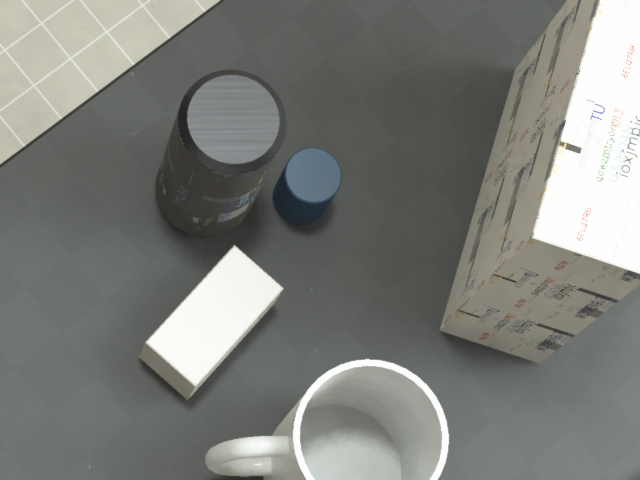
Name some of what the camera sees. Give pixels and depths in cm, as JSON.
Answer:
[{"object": "mug", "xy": [348, 431], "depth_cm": 128.2}, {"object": "can", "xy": [219, 152], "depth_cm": 117.2}]

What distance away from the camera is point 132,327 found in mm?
1281

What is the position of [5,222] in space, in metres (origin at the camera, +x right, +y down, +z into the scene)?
(-0.166, -0.009, 1.284)

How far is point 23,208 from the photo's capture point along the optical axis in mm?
1288

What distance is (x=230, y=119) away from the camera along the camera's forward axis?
3.860ft

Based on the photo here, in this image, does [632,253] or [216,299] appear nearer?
[632,253]

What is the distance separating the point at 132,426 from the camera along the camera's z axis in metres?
1.269

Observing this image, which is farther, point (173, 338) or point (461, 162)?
point (461, 162)

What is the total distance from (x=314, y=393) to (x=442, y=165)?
18.4cm

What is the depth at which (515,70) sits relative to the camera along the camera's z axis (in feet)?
4.416

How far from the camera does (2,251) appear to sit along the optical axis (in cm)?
128.1

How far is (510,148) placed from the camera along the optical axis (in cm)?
126.6

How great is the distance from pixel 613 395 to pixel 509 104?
16.7 centimetres

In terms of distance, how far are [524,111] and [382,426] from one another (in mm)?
182

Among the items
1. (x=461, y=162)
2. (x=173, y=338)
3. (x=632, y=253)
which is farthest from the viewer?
(x=461, y=162)

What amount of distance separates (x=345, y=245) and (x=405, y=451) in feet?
0.393

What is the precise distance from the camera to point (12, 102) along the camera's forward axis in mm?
2249

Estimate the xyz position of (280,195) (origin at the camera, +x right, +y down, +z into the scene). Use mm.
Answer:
(-21, -23, 1285)
